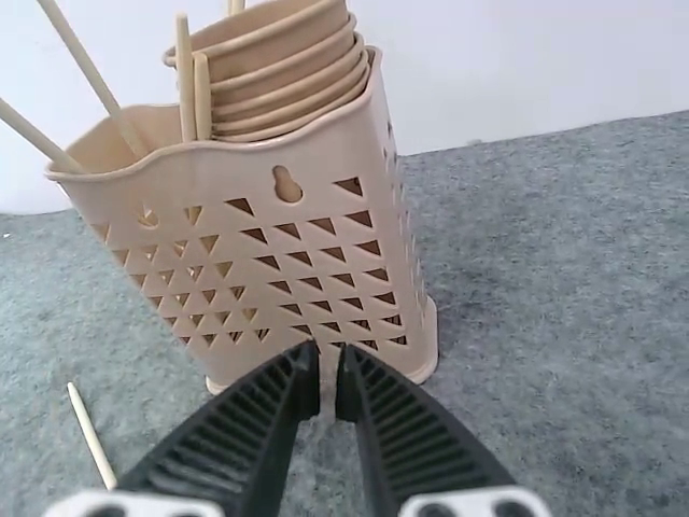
I need the actual distance from the paper cups at (x=281, y=65) to the perforated basket at (x=270, y=248), not the on-screen one.
[A] 0.118 m
[B] 0.082 m
[C] 0.170 m
=> B
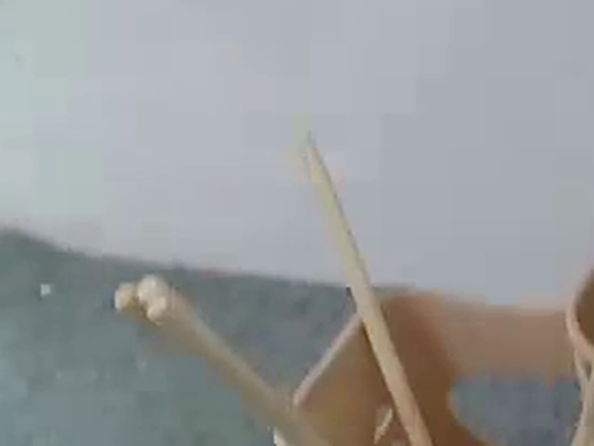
I need the actual distance from the surface at (x=138, y=144) to the surface at (x=468, y=242), not the on-screen one.
[A] 0.148 m
[B] 0.093 m
[C] 0.373 m
[D] 0.235 m
=> D
